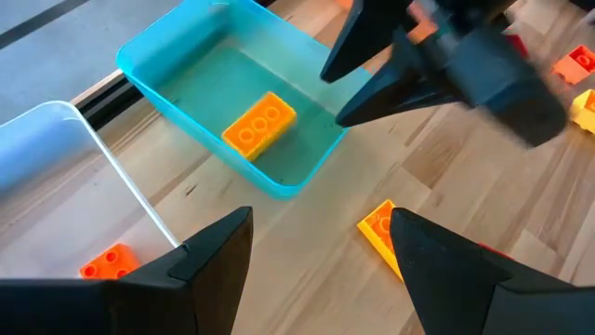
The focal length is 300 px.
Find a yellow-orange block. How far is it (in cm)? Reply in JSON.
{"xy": [263, 124], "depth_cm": 27.6}
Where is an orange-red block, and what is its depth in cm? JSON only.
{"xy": [116, 263], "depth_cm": 22.0}
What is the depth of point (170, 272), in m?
0.061
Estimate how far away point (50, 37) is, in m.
1.302
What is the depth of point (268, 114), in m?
0.280
